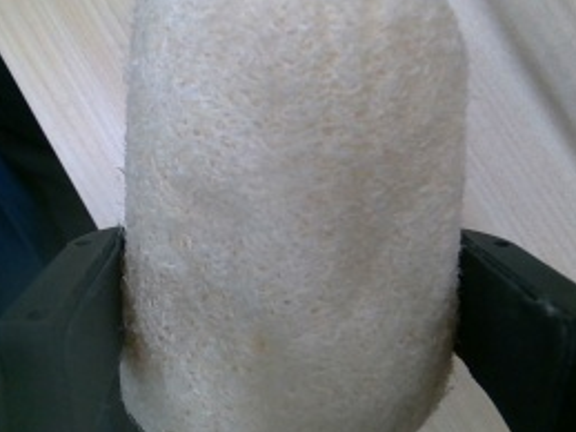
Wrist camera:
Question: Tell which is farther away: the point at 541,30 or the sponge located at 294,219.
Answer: The point at 541,30.

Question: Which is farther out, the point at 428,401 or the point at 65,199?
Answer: The point at 65,199.

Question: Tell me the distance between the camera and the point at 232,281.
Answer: Roughly 7.2 centimeters.

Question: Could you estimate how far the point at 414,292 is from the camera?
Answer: Roughly 7.9 centimeters.

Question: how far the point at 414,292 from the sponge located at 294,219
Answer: Roughly 2.5 centimeters.

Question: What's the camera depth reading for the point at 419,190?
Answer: Roughly 7.6 centimeters.

